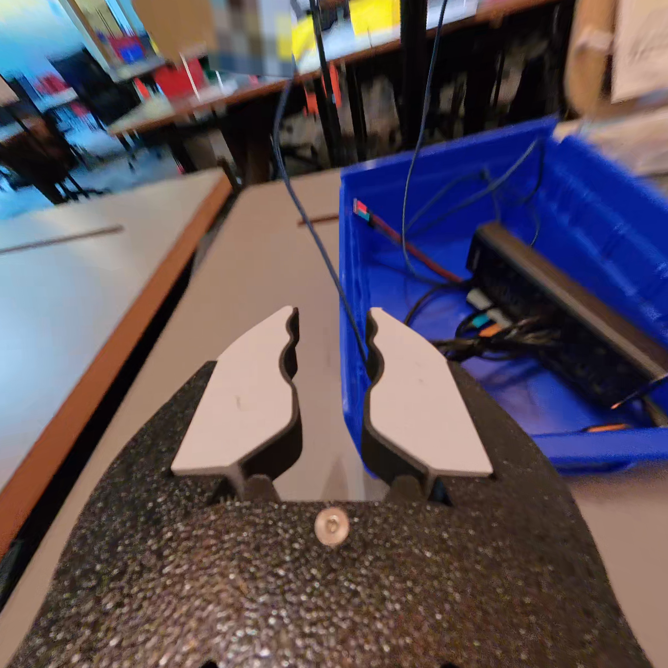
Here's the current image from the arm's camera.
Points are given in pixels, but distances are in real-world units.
range the point at (623,478) to the point at (548,313)	4.5 in.
distance from camera to the point at (133,51)	156.7 in.
distance camera to the point at (532,498)	2.2 in.
depth of the point at (623,478)	7.1 in.
the point at (607,102) distance from lens	10.4 in.
depth of the point at (406,181)	12.3 in.
the point at (402,438)-the point at (548,313) closer to camera	The point at (402,438).
